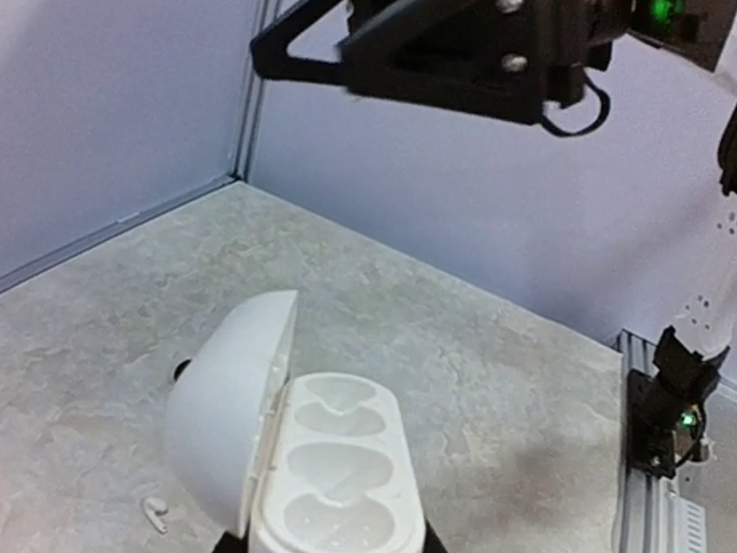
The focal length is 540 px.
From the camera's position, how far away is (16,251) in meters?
0.57

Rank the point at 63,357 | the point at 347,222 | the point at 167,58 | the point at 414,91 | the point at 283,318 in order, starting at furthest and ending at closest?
the point at 347,222, the point at 167,58, the point at 63,357, the point at 414,91, the point at 283,318

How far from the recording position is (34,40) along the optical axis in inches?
18.30

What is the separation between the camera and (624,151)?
2.358ft

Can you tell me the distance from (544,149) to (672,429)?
0.43m

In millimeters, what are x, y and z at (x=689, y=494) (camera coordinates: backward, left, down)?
(-542, -388, 262)

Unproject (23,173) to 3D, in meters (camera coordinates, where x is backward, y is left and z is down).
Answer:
(-0.533, 0.398, -0.117)

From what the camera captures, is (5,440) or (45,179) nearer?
(5,440)

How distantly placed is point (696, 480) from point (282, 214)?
717 mm

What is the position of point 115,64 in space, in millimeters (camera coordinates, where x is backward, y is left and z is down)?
(-597, 315, -266)

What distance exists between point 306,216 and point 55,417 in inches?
21.20

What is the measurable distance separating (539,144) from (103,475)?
2.307 ft

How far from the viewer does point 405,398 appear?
1.896ft

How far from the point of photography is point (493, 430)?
570 mm

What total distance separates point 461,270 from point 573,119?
31.1cm

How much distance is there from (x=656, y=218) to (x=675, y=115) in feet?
0.51

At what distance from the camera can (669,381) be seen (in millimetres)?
590

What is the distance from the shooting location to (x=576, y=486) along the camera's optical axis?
0.52m

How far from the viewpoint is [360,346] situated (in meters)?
0.64

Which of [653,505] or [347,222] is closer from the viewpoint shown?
[653,505]

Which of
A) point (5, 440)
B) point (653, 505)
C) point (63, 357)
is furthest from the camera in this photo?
point (653, 505)

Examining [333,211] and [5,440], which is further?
[333,211]

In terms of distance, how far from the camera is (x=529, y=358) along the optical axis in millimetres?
704
